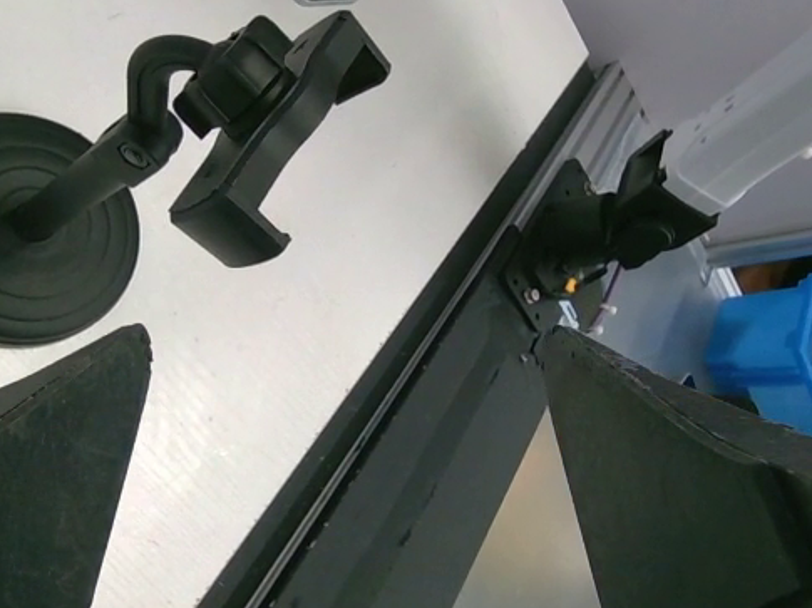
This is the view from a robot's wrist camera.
How far is the black strip located at (226, 598) from the end of the gripper fingers?
It measures 27.0 centimetres.
